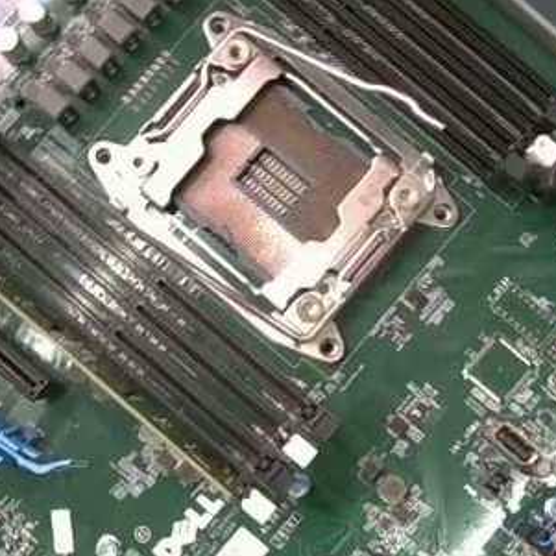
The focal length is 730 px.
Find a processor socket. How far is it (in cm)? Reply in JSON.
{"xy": [265, 180], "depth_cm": 23.0}
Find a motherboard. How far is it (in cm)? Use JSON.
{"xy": [154, 287], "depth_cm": 22.6}
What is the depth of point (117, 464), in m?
0.229
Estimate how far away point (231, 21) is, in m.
0.232
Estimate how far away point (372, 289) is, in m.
0.231
